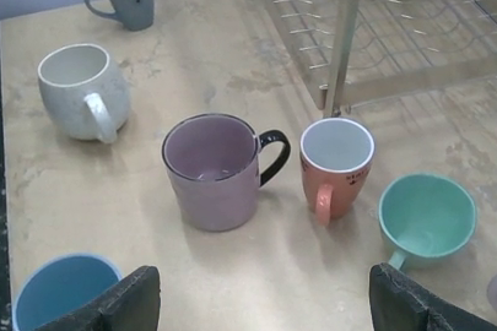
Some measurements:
If motion from the pale green mug at [426, 210]'s position to the white mug at [85, 96]'s position continued one more equal step, would it end up to the left or right of the white mug at [85, 96]?
a. left
b. right
a. left
To slide the white mug at [85, 96] toward the pale green mug at [426, 210], which way do I push it, left or right, from the camera's view?
a. right
b. left
a. right
Tearing strips off a print of this image starting at its top, which of the blue mug at [71, 280] or the white mug at [85, 96] is torn away first?
a. the white mug
b. the blue mug
a. the white mug
